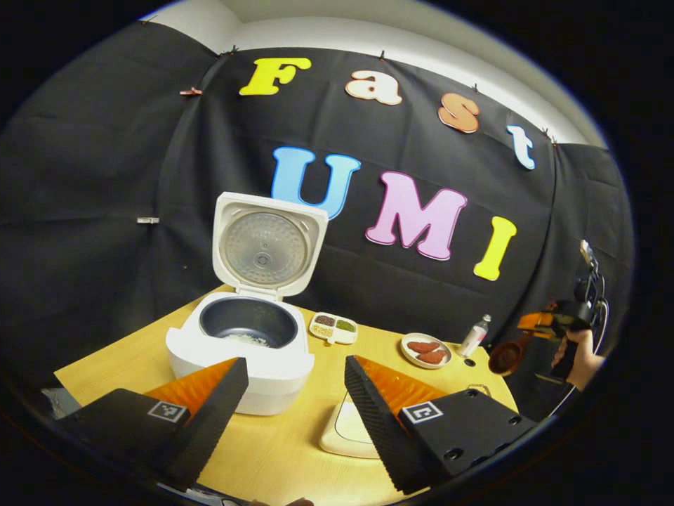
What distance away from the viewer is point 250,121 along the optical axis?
0.71 meters

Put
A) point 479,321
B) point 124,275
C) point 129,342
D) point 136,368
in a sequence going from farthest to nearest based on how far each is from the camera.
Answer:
point 479,321 > point 124,275 > point 129,342 > point 136,368

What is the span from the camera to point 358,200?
749 millimetres

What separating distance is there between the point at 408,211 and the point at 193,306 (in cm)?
80.9

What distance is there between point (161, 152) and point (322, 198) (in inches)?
28.87

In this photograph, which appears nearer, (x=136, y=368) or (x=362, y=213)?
(x=136, y=368)

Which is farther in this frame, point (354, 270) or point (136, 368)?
point (354, 270)

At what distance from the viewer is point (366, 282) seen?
79.5 centimetres

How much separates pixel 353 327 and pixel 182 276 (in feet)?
2.51

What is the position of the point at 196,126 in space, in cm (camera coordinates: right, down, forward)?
(-58.0, -65.2, 69.8)

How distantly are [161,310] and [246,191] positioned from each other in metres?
0.79

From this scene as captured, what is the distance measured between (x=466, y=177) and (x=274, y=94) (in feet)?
2.75

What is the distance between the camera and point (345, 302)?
81.4cm

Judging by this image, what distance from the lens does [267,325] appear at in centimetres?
48.6

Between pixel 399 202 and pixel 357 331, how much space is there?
51.4 cm

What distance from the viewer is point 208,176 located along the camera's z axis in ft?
2.43

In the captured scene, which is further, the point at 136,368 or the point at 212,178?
the point at 212,178

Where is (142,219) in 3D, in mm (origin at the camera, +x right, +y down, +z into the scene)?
(-779, -167, 652)

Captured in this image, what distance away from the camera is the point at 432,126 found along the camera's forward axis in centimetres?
68.0

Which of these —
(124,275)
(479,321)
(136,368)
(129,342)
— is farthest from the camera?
(479,321)

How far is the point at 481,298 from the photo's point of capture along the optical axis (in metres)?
0.78

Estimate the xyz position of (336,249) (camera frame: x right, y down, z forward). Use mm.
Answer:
(-1, -15, 779)

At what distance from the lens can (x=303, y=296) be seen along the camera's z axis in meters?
0.82
